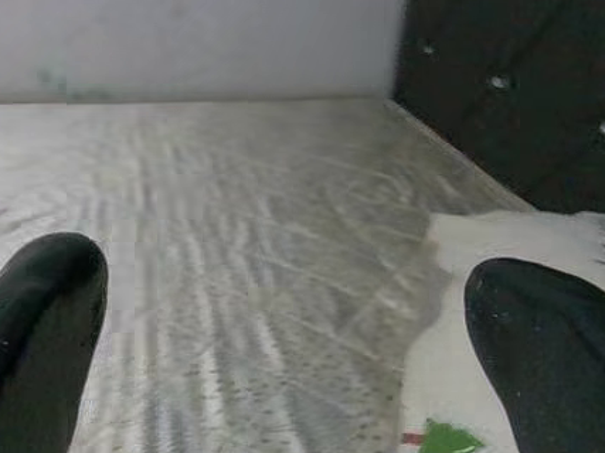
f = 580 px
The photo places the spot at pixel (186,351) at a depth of 61 cm.
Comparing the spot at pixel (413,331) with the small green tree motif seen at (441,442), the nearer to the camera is the small green tree motif seen at (441,442).
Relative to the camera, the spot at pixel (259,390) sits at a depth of 58 cm.
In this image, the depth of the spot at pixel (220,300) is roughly 70 cm.
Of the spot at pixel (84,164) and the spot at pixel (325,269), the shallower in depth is the spot at pixel (325,269).
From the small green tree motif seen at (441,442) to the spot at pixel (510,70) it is 79 cm.
